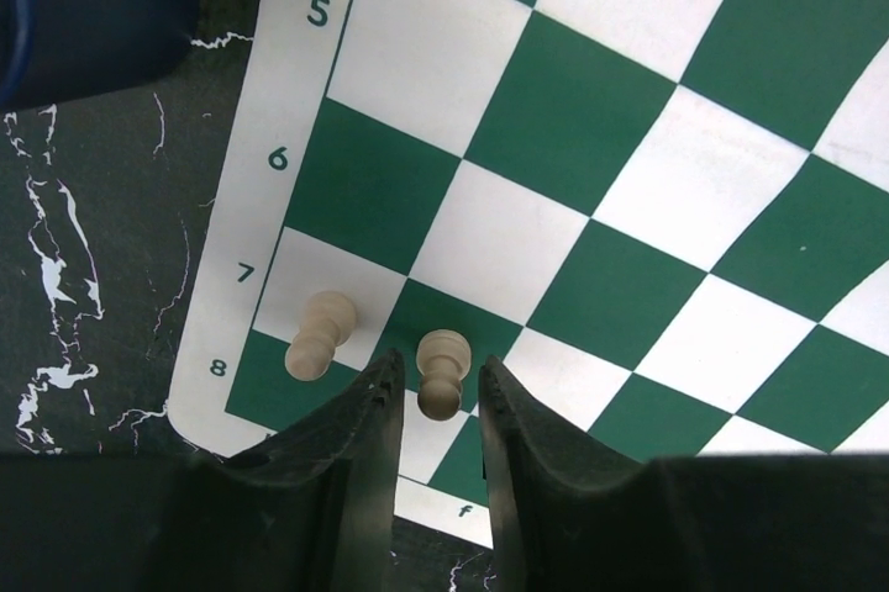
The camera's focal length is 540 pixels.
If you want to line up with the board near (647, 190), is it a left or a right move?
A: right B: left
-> A: right
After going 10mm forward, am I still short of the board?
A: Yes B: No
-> A: Yes
